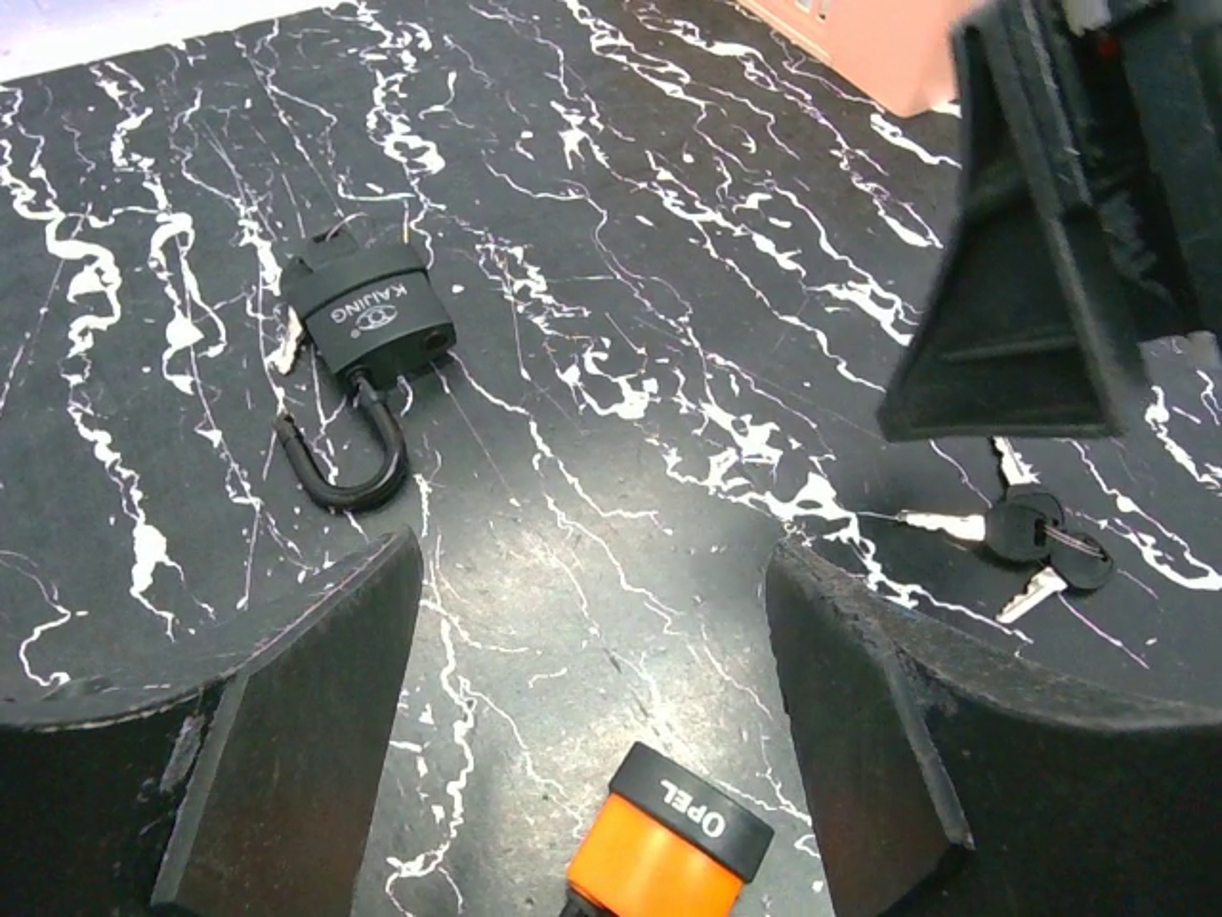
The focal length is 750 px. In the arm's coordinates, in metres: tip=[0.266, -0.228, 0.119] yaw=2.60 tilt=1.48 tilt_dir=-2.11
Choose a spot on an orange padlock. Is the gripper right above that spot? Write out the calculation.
Orange padlock: pixel (673, 849)
Going straight down, the gripper lands at: (576, 718)
Error right in the picture ≈ 0.026 m
Error up in the picture ≈ -0.041 m
Picture right, in the arm's axes = (cos(yaw), sin(yaw)) = (cos(2.60), sin(2.60)) = (-0.857, 0.516)
Picture up, in the arm's axes = (-sin(yaw), cos(yaw)) = (-0.516, -0.857)
Move = error right × picture right + error up × picture up = 0.026 × (-0.857, 0.516) + (-0.041) × (-0.516, -0.857) = (-0.001, 0.049) m
New position = tip + move = (0.266, -0.228) + (-0.001, 0.049) = (0.265, -0.179) m
Distance to move = √((-0.001)² + 0.049²) = 0.049 m
Lined up (within 0.02 m)? 0.049 ≥ 0.02, so no
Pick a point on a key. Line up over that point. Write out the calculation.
Key: pixel (1045, 583)
Going straight down, the gripper lands at: (576, 718)
Error right in the picture ≈ 0.170 m
Error up in the picture ≈ 0.050 m
Picture right, in the arm's axes = (cos(yaw), sin(yaw)) = (cos(2.60), sin(2.60)) = (-0.857, 0.516)
Picture up, in the arm's axes = (-sin(yaw), cos(yaw)) = (-0.516, -0.857)
Move = error right × picture right + error up × picture up = 0.170 × (-0.857, 0.516) + 0.050 × (-0.516, -0.857) = (-0.171, 0.045) m
New position = tip + move = (0.266, -0.228) + (-0.171, 0.045) = (0.095, -0.183) m
Distance to move = √((-0.171)² + 0.045²) = 0.177 m
Lined up before the move (within 0.02 m)? 0.177 ≥ 0.02, so no
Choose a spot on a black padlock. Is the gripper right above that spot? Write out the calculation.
Black padlock: pixel (375, 319)
Going straight down, the gripper lands at: (576, 718)
Error right in the picture ≈ -0.085 m
Error up in the picture ≈ 0.146 m
Picture right, in the arm's axes = (cos(yaw), sin(yaw)) = (cos(2.60), sin(2.60)) = (-0.857, 0.516)
Picture up, in the arm's axes = (-sin(yaw), cos(yaw)) = (-0.516, -0.857)
Move = error right × picture right + error up × picture up = -0.085 × (-0.857, 0.516) + 0.146 × (-0.516, -0.857) = (-0.002, -0.169) m
New position = tip + move = (0.266, -0.228) + (-0.002, -0.169) = (0.264, -0.397) m
Distance to move = √((-0.002)² + (-0.169)²) = 0.169 m
Lined up (within 0.02 m)? 0.169 ≥ 0.02, so no
